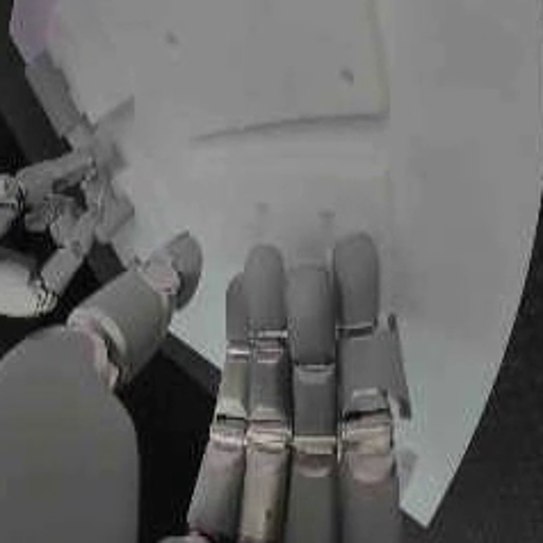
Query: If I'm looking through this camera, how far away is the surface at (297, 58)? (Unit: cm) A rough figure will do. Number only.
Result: 10
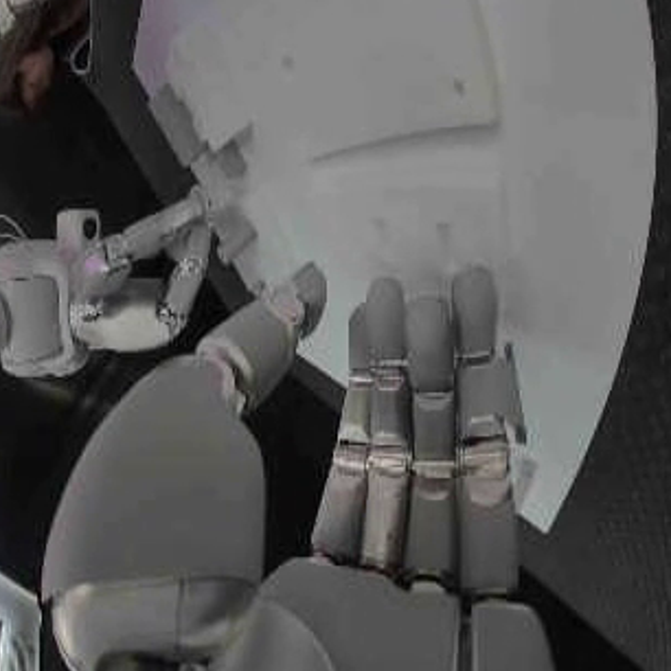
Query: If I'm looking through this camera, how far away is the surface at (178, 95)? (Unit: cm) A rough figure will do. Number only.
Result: 19
